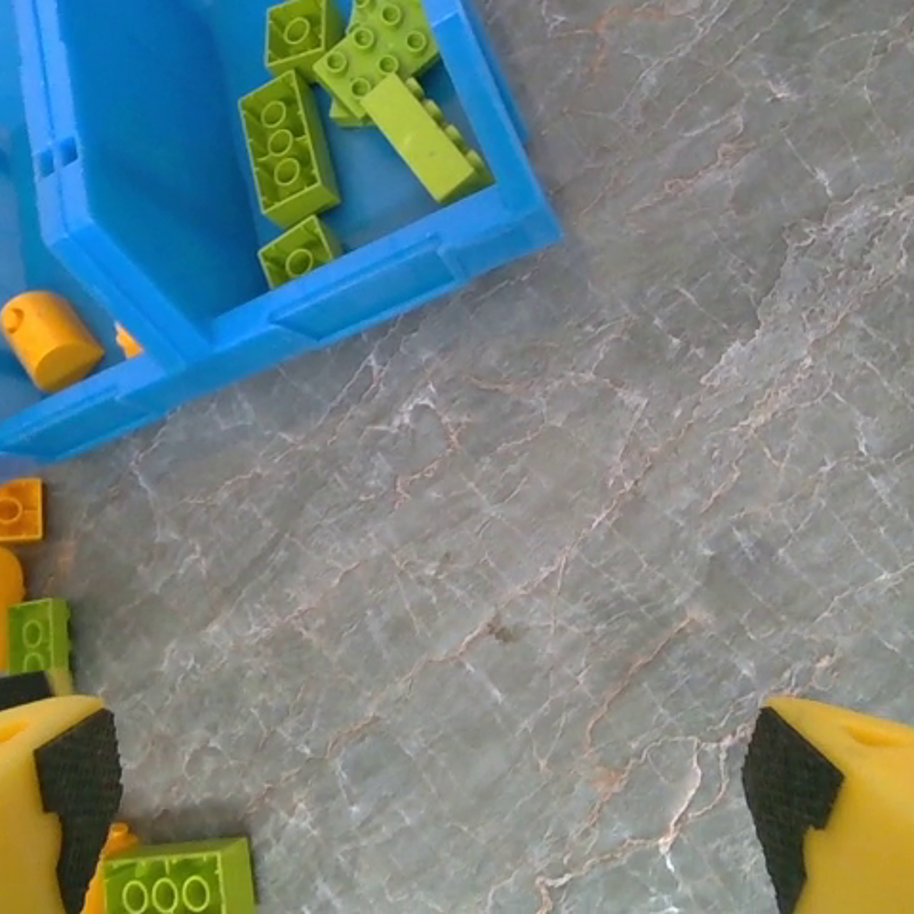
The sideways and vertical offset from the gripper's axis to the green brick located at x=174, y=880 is eleven centimetres left and twenty-two centimetres down.
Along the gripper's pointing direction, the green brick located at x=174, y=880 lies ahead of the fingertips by thirteen centimetres.
